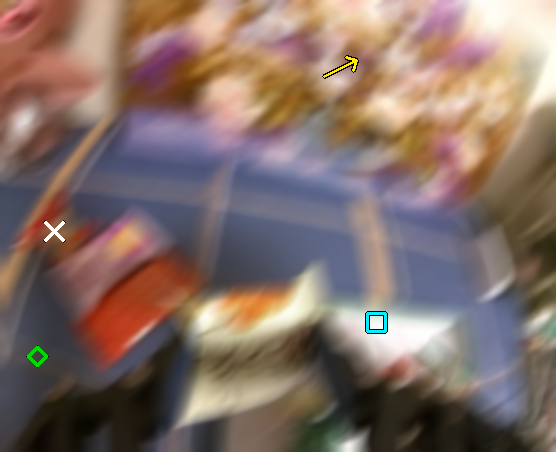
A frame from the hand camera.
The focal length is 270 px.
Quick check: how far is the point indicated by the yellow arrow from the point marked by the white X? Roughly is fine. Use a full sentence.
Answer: Measured in 3D, the distance from the point indicated by the yellow arrow to the point marked by the white X is 37 cm.
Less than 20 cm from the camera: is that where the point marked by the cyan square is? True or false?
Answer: False
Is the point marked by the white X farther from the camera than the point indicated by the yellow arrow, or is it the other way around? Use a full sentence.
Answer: Between the point marked by the white X and the point indicated by the yellow arrow, the greater distance from the camera belongs to the point indicated by the yellow arrow.
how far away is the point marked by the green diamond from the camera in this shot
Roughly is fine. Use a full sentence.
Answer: The camera is separated from the point marked by the green diamond by 15 cm.
